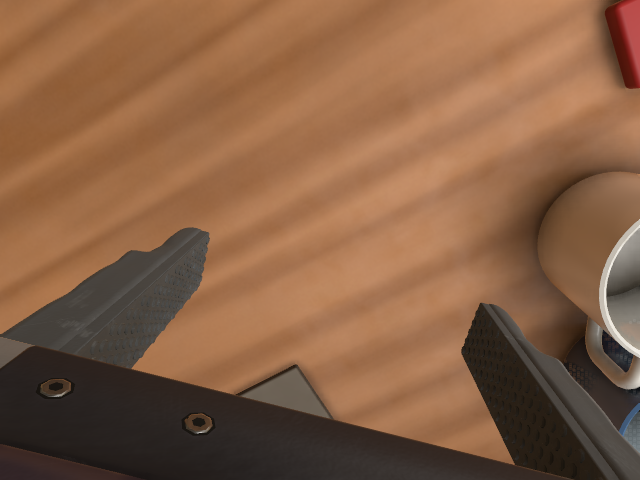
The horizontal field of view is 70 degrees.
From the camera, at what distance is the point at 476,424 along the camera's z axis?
416 mm

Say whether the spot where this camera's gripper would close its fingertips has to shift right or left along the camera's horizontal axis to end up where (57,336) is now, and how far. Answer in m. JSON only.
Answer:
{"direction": "left", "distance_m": 0.061}

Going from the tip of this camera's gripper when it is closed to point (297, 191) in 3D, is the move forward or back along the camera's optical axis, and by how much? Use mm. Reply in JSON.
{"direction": "forward", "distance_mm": 181}

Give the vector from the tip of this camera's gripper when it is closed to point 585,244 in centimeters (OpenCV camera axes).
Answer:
(16.3, -1.9, 10.7)

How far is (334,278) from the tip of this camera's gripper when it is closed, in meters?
0.20

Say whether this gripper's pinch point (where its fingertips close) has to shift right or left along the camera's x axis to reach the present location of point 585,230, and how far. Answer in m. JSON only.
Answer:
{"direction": "right", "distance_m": 0.166}

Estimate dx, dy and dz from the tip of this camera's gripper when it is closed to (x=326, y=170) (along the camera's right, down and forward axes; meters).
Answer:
(-0.002, -0.077, 0.175)

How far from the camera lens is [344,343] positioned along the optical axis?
40.0cm

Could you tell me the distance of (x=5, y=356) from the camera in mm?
81

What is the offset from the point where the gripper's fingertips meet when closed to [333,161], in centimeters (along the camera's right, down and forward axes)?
(0.3, -8.4, 17.3)

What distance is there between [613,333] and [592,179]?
122mm

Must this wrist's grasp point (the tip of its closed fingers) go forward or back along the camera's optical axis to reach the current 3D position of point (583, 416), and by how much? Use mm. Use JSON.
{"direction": "back", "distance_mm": 70}

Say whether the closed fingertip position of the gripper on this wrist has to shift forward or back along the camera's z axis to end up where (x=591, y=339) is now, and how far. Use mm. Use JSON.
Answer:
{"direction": "forward", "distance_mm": 168}

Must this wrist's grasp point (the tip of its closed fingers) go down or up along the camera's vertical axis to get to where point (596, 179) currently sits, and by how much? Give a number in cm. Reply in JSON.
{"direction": "up", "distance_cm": 6.6}

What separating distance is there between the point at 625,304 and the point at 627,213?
11.9 cm

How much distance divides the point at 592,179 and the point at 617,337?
0.404ft

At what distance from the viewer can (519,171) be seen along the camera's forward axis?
35.2cm

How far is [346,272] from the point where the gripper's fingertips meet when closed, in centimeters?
19.8

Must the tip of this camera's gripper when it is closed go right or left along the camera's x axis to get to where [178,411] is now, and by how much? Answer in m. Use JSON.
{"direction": "left", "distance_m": 0.028}

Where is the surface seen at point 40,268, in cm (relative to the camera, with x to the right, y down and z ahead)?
(-24.5, 2.5, 39.6)
